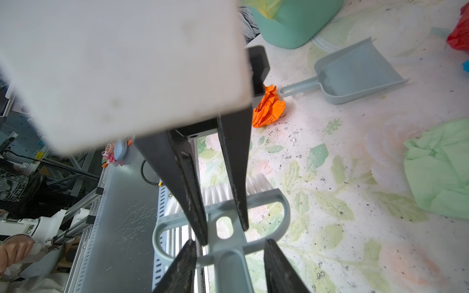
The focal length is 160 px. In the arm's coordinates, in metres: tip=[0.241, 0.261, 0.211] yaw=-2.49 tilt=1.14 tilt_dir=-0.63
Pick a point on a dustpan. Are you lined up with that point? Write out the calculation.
Dustpan: at (355, 72)
Going straight down, the gripper lands at: (234, 250)
Error right in the picture ≈ 0.170 m
Error up in the picture ≈ 0.287 m
Picture right, in the arm's axes = (cos(yaw), sin(yaw)) = (cos(-2.49), sin(-2.49)) = (-0.795, -0.606)
Picture up, in the arm's axes = (-sin(yaw), cos(yaw)) = (0.606, -0.795)
Move = error right × picture right + error up × picture up = 0.170 × (-0.795, -0.606) + 0.287 × (0.606, -0.795) = (0.039, -0.331) m
New position = tip + move = (0.241, 0.261) + (0.039, -0.331) = (0.280, -0.070) m
Distance to move = √(0.039² + (-0.331)²) = 0.333 m
Lined up (within 0.02 m)? 0.333 ≥ 0.02, so no
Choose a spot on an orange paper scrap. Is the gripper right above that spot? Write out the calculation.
Orange paper scrap: at (269, 110)
Going straight down, the gripper lands at: (234, 250)
Error right in the picture ≈ 0.001 m
Error up in the picture ≈ 0.268 m
Picture right, in the arm's axes = (cos(yaw), sin(yaw)) = (cos(-2.49), sin(-2.49)) = (-0.795, -0.606)
Picture up, in the arm's axes = (-sin(yaw), cos(yaw)) = (0.606, -0.795)
Move = error right × picture right + error up × picture up = 0.001 × (-0.795, -0.606) + 0.268 × (0.606, -0.795) = (0.162, -0.214) m
New position = tip + move = (0.241, 0.261) + (0.162, -0.214) = (0.403, 0.047) m
Distance to move = √(0.162² + (-0.214)²) = 0.268 m
Lined up (within 0.02 m)? 0.268 ≥ 0.02, so no
